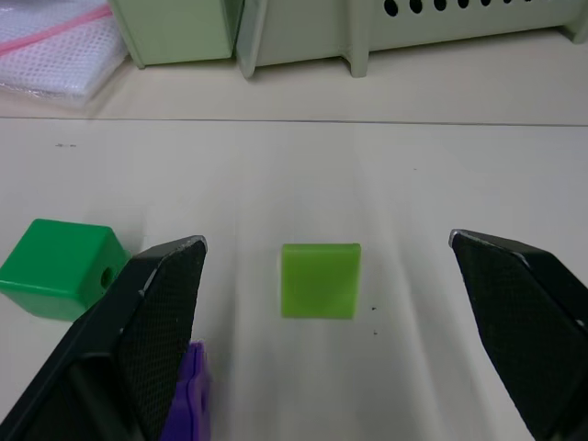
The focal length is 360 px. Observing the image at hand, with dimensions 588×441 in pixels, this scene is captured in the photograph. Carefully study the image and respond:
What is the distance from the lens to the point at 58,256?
12.7 centimetres

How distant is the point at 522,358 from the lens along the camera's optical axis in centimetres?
7.2

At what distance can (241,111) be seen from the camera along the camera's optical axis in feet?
0.78

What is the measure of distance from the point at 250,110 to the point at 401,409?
0.622ft

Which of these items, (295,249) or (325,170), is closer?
(295,249)

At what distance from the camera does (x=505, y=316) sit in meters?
0.08

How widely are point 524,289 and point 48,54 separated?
298 millimetres

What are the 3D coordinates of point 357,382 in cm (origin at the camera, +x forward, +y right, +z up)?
(13.5, 2.4, -6.2)

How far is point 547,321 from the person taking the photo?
0.211ft

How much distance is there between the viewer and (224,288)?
0.16 metres

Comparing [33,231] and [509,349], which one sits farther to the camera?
[33,231]

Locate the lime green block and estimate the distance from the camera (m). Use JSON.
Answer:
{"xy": [320, 280], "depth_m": 0.138}

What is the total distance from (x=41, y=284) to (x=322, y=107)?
187 mm

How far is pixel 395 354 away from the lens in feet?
0.47

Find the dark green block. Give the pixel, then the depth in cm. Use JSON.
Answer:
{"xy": [60, 268], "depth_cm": 12.4}

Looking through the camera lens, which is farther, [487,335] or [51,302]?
[51,302]

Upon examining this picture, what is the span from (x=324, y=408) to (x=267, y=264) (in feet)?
0.21

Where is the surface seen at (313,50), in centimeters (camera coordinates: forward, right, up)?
(24.9, 1.4, 11.6)

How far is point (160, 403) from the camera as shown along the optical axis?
0.07m
